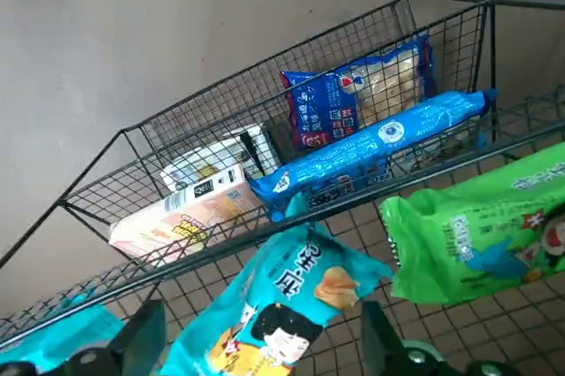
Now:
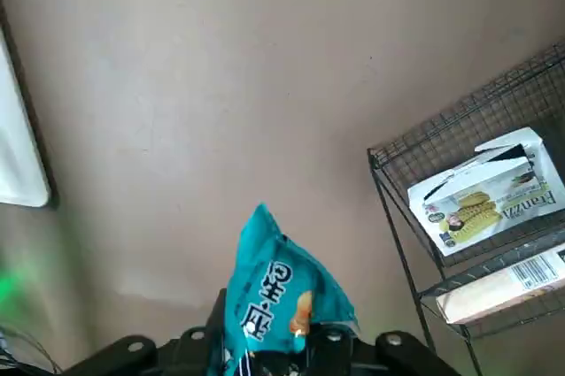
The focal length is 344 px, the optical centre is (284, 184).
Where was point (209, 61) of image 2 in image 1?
out of view
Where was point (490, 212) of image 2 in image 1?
hidden
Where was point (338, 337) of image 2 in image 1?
on the gripper
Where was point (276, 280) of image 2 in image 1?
moved
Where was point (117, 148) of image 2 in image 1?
out of view
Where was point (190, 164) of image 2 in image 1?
out of view
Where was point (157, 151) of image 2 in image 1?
out of view
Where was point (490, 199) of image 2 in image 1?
hidden
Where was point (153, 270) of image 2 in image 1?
out of view
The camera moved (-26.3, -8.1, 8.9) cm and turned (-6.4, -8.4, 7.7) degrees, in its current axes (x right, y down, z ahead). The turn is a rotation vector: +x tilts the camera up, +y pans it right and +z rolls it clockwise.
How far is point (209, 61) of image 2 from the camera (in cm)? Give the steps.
Same point in image 1: out of view, so can't triangulate
Depth ≈ 44.2 cm
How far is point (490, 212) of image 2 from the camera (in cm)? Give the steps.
Same point in image 1: hidden, so can't triangulate
Depth ≈ 40.9 cm
